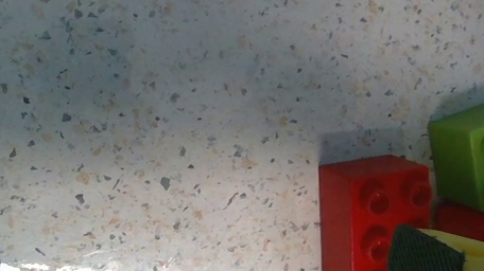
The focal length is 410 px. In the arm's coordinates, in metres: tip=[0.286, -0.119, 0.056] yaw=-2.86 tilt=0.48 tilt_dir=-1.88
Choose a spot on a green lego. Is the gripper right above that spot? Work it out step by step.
Green lego: at (479, 143)
Where the gripper would land: (155, 190)
Error right in the picture: about 0.113 m
Error up in the picture: about 0.014 m
Picture right, in the arm's axes = (cos(yaw), sin(yaw)) = (cos(-2.86), sin(-2.86)) = (-0.961, -0.278)
Picture up, in the arm's axes = (-sin(yaw), cos(yaw)) = (0.278, -0.961)
Move = error right * picture right + error up * picture up = 0.113 * (-0.961, -0.278) + 0.014 * (0.278, -0.961) = (-0.105, -0.045) m
New position = tip + move = (0.286, -0.119) + (-0.105, -0.045) = (0.181, -0.164) m
Distance to move = sqrt((-0.105)^2 + (-0.045)^2) = 0.114 m
Lined up (within 0.02 m)? 0.114 >= 0.02, so no
